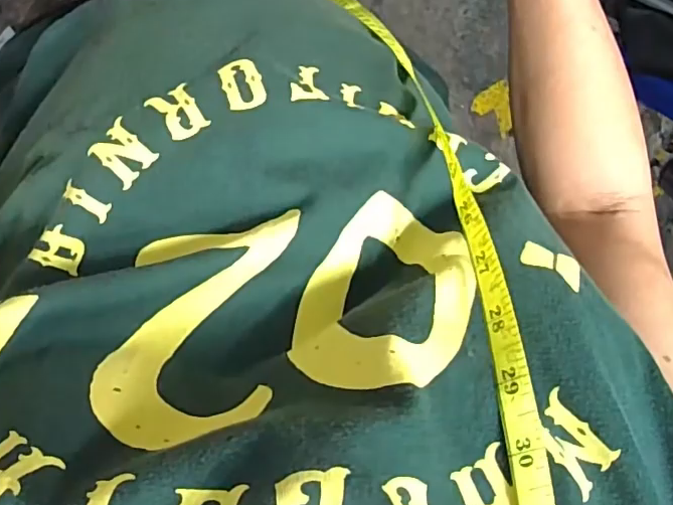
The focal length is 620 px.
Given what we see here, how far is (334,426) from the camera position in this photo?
16.9 cm

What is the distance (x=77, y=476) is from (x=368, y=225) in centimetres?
15.0

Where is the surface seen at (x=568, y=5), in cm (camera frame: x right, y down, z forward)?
(14.9, -14.2, 34.0)

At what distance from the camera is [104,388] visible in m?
0.198

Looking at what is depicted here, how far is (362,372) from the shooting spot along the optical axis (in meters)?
0.200

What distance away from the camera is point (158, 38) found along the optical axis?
27.1 cm

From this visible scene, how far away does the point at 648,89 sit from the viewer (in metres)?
1.996

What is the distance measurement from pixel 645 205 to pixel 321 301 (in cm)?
23.3

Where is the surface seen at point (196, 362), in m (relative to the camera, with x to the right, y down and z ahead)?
(-0.050, 0.041, 0.220)

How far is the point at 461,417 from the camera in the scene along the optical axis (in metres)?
0.196

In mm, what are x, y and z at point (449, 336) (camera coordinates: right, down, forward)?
(40, 29, 213)

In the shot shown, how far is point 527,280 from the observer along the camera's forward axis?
230 millimetres

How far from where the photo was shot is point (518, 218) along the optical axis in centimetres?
26.6

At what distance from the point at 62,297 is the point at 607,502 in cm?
21.0

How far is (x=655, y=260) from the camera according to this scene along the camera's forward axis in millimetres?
325
